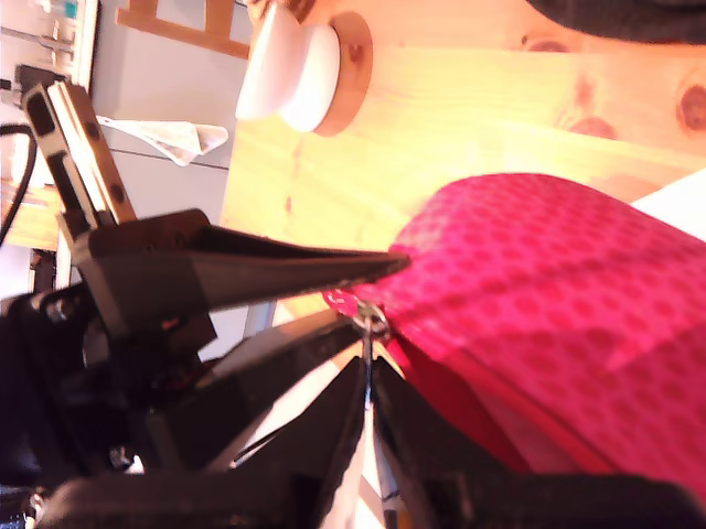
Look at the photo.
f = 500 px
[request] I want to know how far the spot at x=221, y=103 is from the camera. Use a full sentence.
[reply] Along the camera's viewing axis, the spot at x=221, y=103 is 216.1 centimeters out.
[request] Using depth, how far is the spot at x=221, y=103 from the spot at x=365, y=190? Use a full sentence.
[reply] The segment joining the spot at x=221, y=103 and the spot at x=365, y=190 has a length of 187.9 centimeters.
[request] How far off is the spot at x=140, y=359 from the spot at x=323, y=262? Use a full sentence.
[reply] The direct distance between the spot at x=323, y=262 and the spot at x=140, y=359 works out to 6.3 centimeters.
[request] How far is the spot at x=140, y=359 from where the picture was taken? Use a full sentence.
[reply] The camera sees the spot at x=140, y=359 at a depth of 14.9 centimeters.
